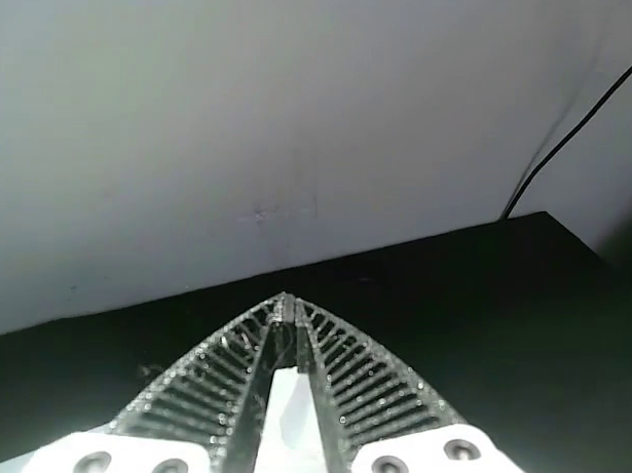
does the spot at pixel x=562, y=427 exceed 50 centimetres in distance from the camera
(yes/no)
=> No.
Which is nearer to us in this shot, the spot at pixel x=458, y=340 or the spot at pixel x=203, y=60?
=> The spot at pixel x=203, y=60.
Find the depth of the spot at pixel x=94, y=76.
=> 22.1 centimetres.
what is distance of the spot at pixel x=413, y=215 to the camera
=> 36.3 centimetres.
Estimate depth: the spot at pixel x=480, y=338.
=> 30.8 centimetres.
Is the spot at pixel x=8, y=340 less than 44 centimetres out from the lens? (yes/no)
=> Yes.
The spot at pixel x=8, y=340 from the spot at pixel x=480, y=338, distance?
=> 29.7 centimetres.
